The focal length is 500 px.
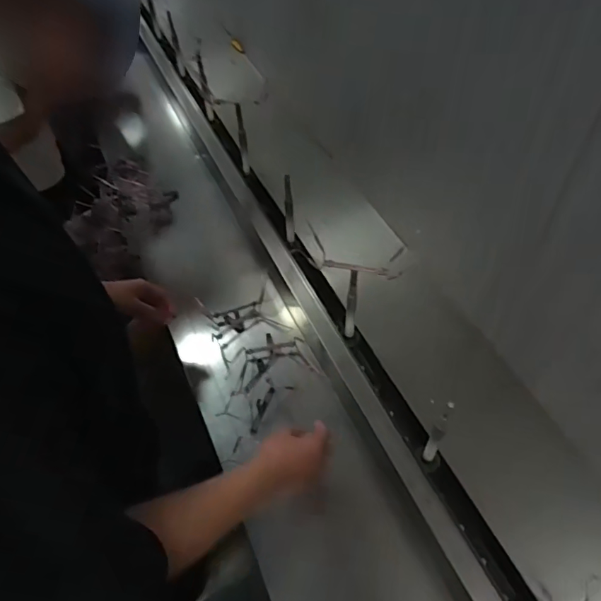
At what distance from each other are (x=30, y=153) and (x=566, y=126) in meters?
1.11

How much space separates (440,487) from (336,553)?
193mm

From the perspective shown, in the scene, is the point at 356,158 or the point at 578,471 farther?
the point at 356,158

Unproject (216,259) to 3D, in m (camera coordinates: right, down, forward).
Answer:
(-0.286, -0.138, 1.708)

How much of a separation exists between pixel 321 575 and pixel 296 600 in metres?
0.05

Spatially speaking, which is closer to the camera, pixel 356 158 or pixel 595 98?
pixel 595 98

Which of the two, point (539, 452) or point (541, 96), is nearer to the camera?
point (541, 96)

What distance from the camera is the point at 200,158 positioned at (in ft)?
4.82

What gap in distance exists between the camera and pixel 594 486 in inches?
30.03

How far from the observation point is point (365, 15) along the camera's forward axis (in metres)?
1.09

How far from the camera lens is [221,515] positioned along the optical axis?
54.9cm

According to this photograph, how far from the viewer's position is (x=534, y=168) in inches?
25.81

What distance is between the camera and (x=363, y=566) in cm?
78.4

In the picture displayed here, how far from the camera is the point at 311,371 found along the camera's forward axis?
3.205 feet

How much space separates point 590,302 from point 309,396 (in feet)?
1.65

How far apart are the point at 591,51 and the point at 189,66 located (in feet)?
3.92

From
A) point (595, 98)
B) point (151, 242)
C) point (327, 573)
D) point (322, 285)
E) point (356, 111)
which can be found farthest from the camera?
point (151, 242)

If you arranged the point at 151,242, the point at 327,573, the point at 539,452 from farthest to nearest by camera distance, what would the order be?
the point at 151,242, the point at 539,452, the point at 327,573

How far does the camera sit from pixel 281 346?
101.5 centimetres

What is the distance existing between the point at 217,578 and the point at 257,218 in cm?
98.1

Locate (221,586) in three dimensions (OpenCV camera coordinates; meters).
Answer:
(-0.218, 0.789, 1.391)

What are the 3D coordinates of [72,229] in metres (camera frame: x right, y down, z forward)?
(-0.570, -0.178, 1.260)

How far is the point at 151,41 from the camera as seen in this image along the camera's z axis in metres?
1.67
